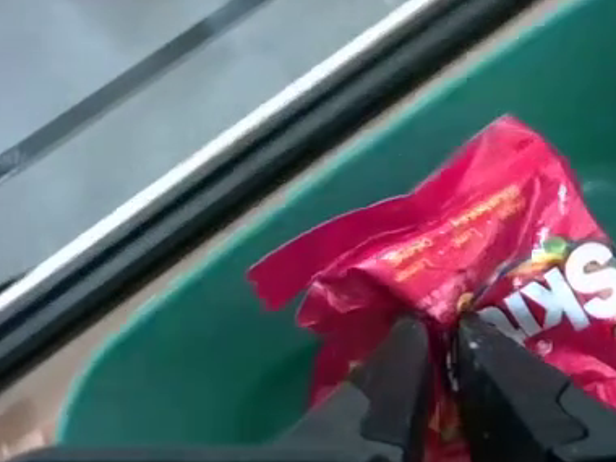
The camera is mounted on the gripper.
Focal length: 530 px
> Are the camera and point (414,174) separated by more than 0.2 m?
no
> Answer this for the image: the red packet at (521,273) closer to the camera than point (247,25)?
yes
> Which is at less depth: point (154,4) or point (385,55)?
point (385,55)
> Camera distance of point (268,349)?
~0.169 m
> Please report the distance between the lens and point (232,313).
~0.148 m
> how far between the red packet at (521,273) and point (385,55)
~0.148 m
